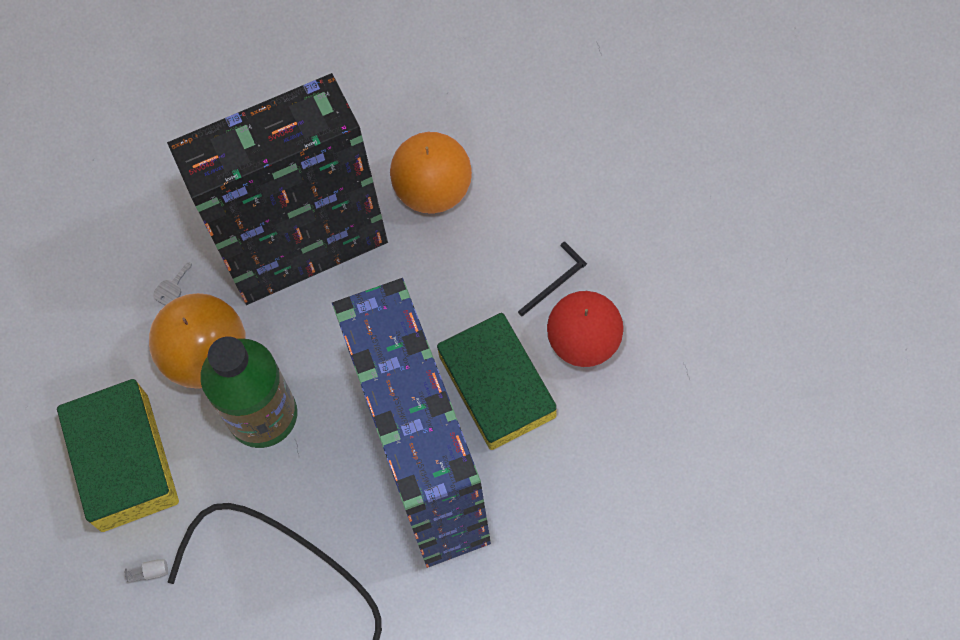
1. What's the straight distance from the plug at pixel (146, 570) over to the key at pixel (170, 287)?
a) 0.268 m b) 0.065 m c) 0.545 m d) 0.132 m
a
2. So how far is the box at pixel (283, 187) from the bottle at pixel (248, 391)?
a) 0.272 m b) 0.104 m c) 0.064 m d) 0.168 m
d
3. Depth of the box at pixel (283, 187) from the viewer?
a) 1.959 m b) 1.087 m c) 0.604 m
b
4. depth from camera for the plug at pixel (146, 570)
a) 5.271 m b) 1.124 m c) 3.149 m d) 1.881 m
b
5. depth of the key at pixel (170, 287)
a) 1.239 m b) 4.682 m c) 3.006 m d) 1.930 m
a
